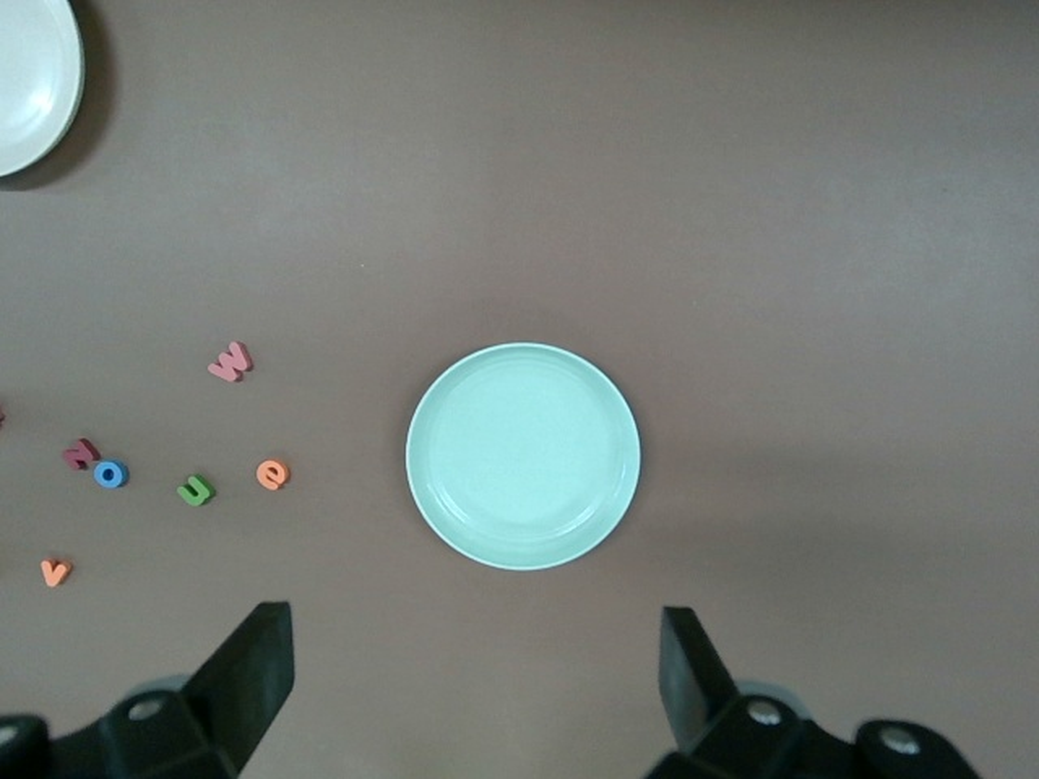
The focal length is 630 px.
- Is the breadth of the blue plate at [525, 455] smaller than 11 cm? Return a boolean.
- false
